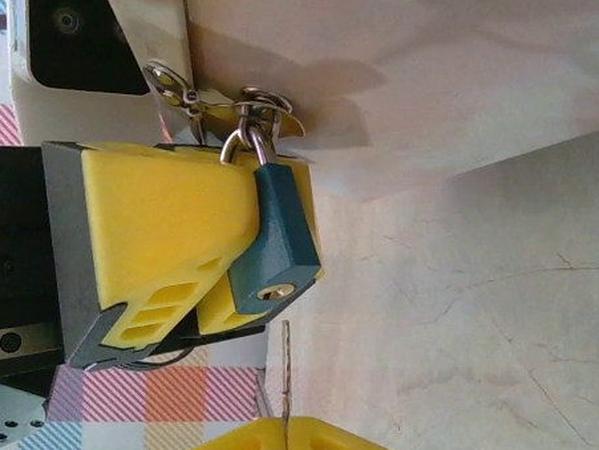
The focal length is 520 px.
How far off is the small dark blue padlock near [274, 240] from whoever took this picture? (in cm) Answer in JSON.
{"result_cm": 10.1}
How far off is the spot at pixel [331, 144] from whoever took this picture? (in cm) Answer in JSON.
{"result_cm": 13.9}
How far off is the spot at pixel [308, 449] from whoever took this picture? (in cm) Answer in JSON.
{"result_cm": 7.6}
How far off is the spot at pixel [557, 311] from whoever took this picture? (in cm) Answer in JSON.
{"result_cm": 16.7}
